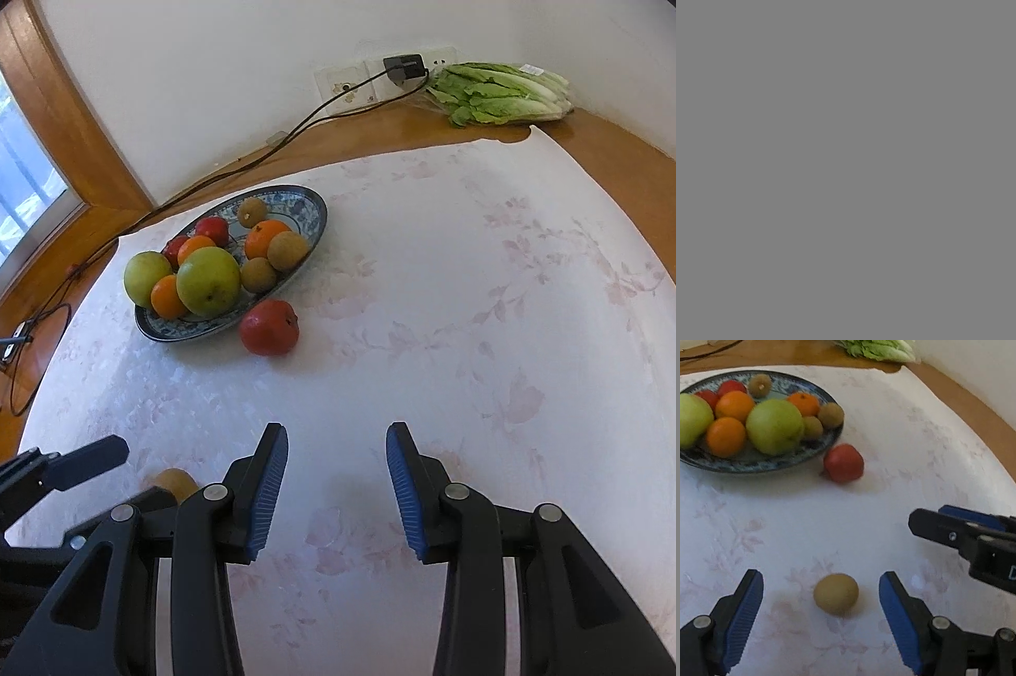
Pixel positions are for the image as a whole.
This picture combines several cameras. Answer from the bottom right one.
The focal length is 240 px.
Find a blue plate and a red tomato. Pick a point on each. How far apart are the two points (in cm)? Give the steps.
Blue plate: at (751, 465), depth ≈ 17.7 cm
Red tomato: at (844, 463), depth ≈ 17.6 cm
Offset across the image ≈ 7.0 cm
Depth offset = 17.7 - 17.6 = 0.1 cm
Total distance = √(offset across the image² + depth offset²) = √(7.0² + 0.1²) = 7.0 cm
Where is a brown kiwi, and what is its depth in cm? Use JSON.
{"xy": [836, 593], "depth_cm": 12.6}
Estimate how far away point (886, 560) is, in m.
0.16
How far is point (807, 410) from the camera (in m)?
0.20
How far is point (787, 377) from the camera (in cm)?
25.3
